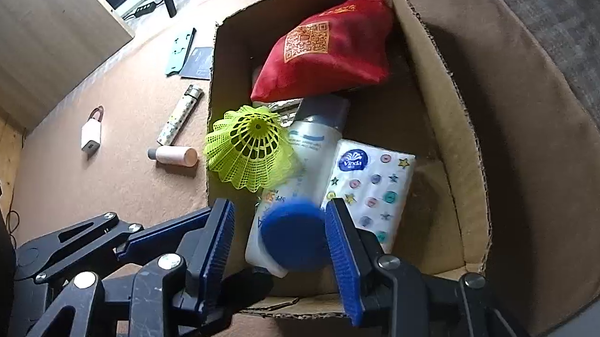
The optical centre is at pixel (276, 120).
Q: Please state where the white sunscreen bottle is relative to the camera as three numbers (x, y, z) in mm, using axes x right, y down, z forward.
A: (22, 12, 215)
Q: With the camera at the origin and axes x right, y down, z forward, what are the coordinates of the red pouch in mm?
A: (32, -57, 204)
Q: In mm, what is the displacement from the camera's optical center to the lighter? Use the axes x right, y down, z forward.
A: (-124, -10, 345)
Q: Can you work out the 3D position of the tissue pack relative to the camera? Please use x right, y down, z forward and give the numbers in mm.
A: (59, 35, 181)
